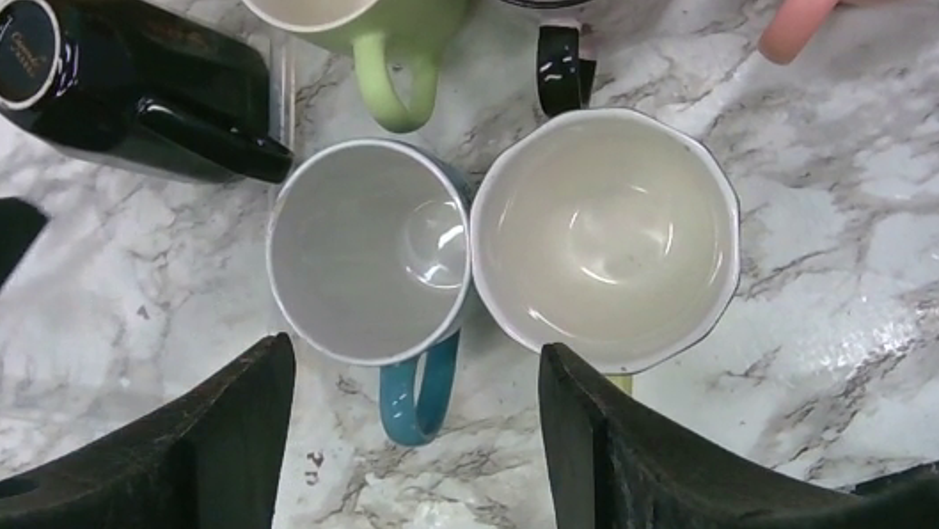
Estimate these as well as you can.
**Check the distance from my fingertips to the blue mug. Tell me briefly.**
177 mm, roughly.

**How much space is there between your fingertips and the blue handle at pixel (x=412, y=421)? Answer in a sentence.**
That's about 124 mm.

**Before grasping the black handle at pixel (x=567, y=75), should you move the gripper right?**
Yes

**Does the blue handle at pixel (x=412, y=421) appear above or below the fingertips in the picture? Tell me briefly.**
The blue handle at pixel (x=412, y=421) appears below the fingertips in the picture.

